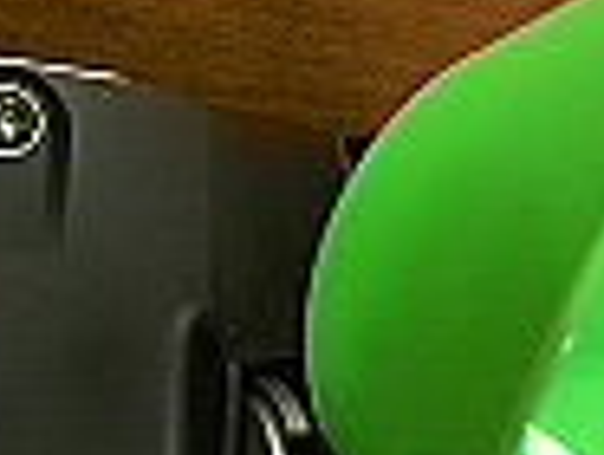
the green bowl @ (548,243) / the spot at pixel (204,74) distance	75.0 cm.
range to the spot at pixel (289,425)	40.6 cm.
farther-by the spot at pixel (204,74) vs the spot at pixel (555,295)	69.7 cm.
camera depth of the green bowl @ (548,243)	12.2 cm.
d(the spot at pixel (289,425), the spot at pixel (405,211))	30.0 cm.
